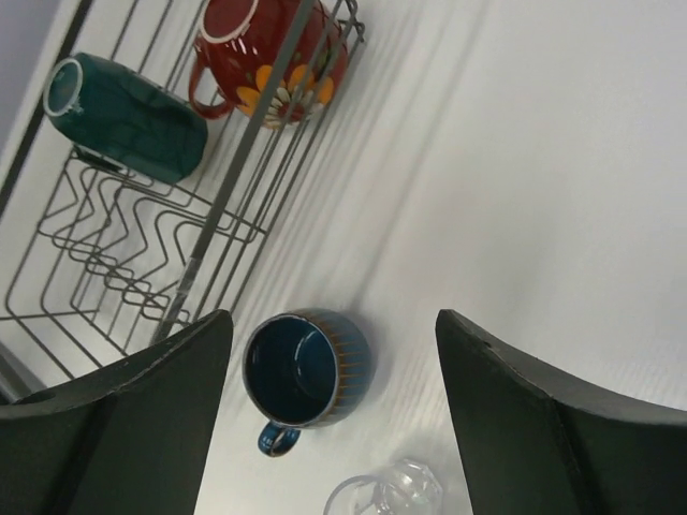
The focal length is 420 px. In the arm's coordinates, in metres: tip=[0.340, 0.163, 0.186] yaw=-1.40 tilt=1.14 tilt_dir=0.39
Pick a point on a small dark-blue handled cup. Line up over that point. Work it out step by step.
Small dark-blue handled cup: pixel (306, 367)
Where the gripper would land: (435, 335)
Offset right in the picture ≈ -0.103 m
Offset up in the picture ≈ -0.024 m
Picture right, in the arm's axes = (cos(yaw), sin(yaw)) = (cos(-1.40), sin(-1.40)) = (0.170, -0.985)
Picture up, in the arm's axes = (-sin(yaw), cos(yaw)) = (0.985, 0.170)
Move = offset right * picture right + offset up * picture up = -0.103 * (0.170, -0.985) + (-0.024) * (0.985, 0.170) = (-0.041, 0.097) m
Goal = tip + move = (0.340, 0.163) + (-0.041, 0.097) = (0.299, 0.260) m
Length of the move = sqrt((-0.041)^2 + 0.097^2) = 0.105 m
Lined up already (within 0.02 m)? 0.105 >= 0.02, so no
